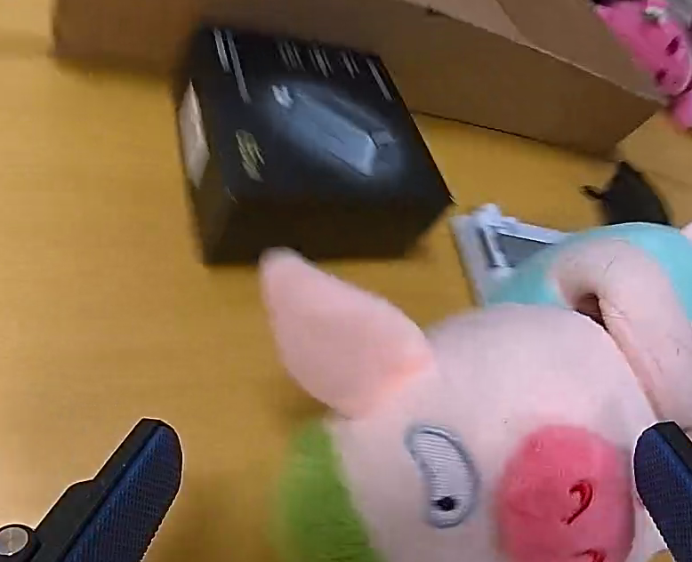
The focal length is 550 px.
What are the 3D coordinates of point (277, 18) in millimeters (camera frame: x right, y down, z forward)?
(-34, -118, 226)

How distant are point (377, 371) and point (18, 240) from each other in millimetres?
125

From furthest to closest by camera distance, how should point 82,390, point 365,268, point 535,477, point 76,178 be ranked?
point 365,268
point 76,178
point 82,390
point 535,477

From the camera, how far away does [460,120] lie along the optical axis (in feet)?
1.064

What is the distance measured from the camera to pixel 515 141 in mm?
350

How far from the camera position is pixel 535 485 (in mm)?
106

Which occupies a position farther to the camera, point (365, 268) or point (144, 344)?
point (365, 268)

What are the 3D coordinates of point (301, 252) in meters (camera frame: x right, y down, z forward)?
(-0.017, -0.011, 0.207)

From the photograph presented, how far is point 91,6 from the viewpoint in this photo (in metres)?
0.192

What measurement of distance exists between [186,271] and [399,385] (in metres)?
0.093

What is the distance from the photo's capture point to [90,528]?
0.244 feet

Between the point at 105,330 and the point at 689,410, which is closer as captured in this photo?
the point at 689,410

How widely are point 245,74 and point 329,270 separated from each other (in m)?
0.086

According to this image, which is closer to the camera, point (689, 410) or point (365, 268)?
point (689, 410)

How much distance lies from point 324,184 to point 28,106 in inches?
4.99

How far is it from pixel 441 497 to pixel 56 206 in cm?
15.4

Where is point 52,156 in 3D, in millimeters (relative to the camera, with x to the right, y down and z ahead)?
(-111, -45, 180)

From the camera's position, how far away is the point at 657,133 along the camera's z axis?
1.825 ft

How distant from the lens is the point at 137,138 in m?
0.204

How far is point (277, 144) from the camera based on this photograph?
191 millimetres

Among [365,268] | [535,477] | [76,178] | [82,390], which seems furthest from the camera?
[365,268]

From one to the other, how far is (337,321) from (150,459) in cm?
5.5

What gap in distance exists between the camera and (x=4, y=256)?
0.501ft
